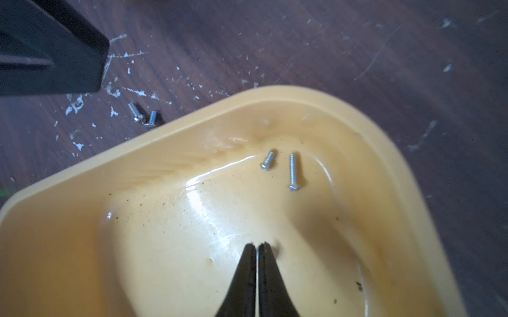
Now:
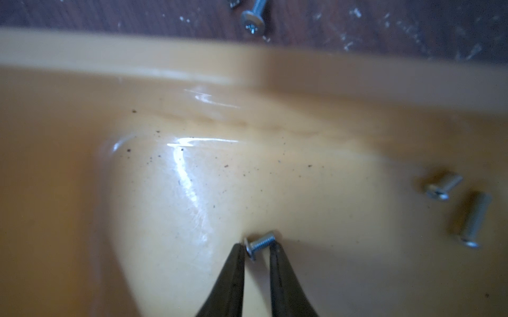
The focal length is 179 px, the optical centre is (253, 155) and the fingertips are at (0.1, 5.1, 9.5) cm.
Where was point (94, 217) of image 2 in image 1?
[106, 269]
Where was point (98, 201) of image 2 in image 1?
[107, 257]
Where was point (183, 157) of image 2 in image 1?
[142, 209]
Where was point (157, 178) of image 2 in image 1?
[134, 227]
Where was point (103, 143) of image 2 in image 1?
[101, 218]
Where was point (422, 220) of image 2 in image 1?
[273, 186]
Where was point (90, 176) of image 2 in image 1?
[99, 242]
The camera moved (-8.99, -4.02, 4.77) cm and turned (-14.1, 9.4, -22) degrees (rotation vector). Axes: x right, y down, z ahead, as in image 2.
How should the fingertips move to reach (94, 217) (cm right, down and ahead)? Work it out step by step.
In image 1: (106, 269)
Lens distortion: small, but non-square pixels can throw off triangulation
Estimated depth ≈ 10.5 cm
Right of the camera ≈ -9.4 cm
Down from the camera ≈ 3.4 cm
From the fingertips = (right, down, depth) - fingertips = (-9.4, 3.4, 10.5) - (0.1, 5.1, 9.5) = (-9.5, -1.7, 1.0) cm
Would the fingertips close on that exact spot? no
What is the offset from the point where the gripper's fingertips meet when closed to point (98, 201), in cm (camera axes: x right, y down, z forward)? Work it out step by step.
In image 1: (107, 257)
Lens distortion: small
Corrected for the turn = (107, 257) rotated by (14.1, -9.4, 22) degrees = (40, 147)
Shift in x = 40 - 98 = -58 px
Pixels from centre = 40 - 253 = -213 px
Depth = (focal length · move right - pixels from centre · move ahead) / shift = (179 · (-8.99) - (-213) · 4.77) / (-58) = (-1609.21 - (-1016.01)) / (-58) = -593.2 / (-58) = 10.2 cm
Right of the camera = (x - centre x) · depth / focal length = (98 - 253) · 10.2 / 179 = -8.8 cm
Down from the camera = (y - centre y) · depth / focal length = (201 - 155) · 10.2 / 179 = 2.6 cm
From the fingertips = (right, down, depth) - fingertips = (-8.8, 2.6, 10.2) - (0.1, 5.1, 9.5) = (-8.9, -2.5, 0.7) cm
Would the fingertips close on that exact spot? no
